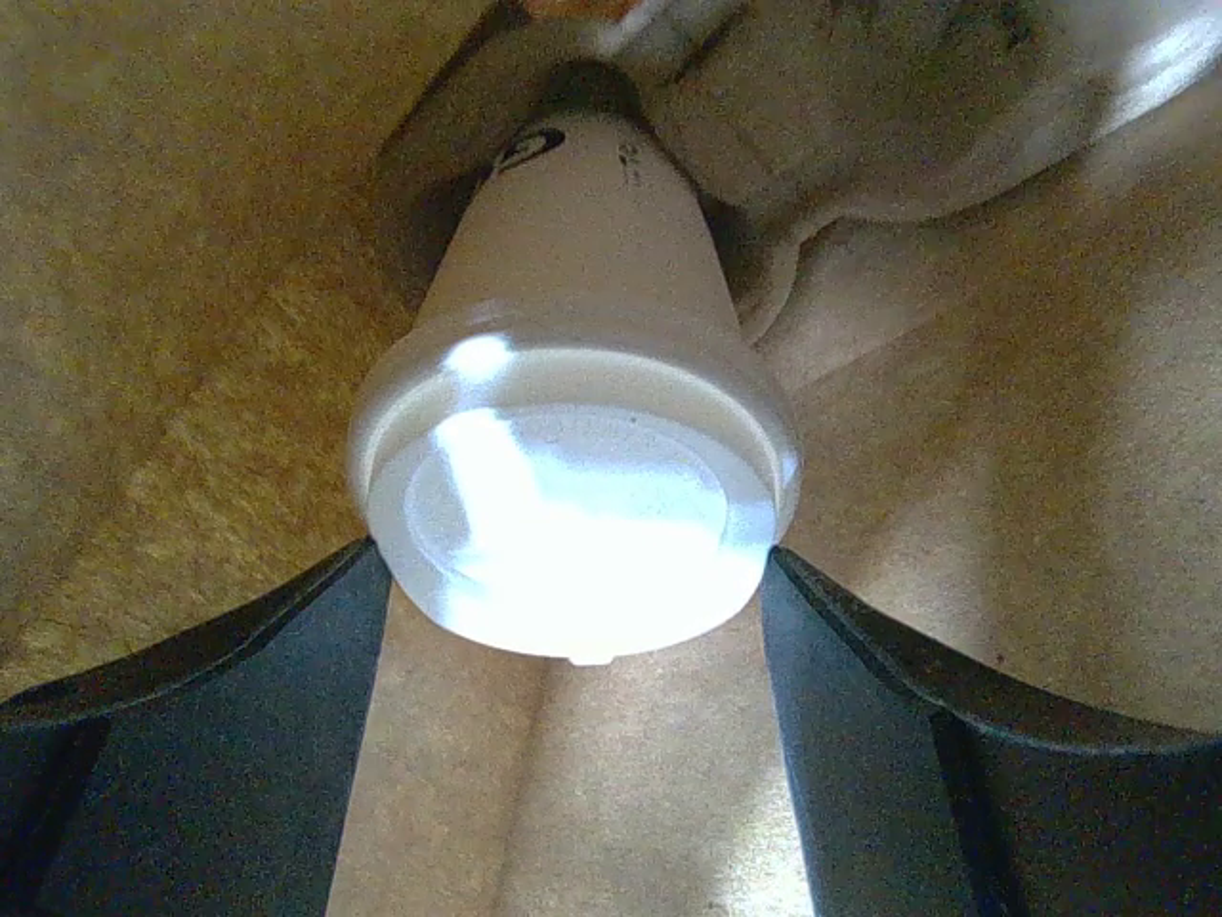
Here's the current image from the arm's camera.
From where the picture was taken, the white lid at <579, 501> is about 13.7 centimeters away.
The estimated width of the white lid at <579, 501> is 8.0 centimeters.
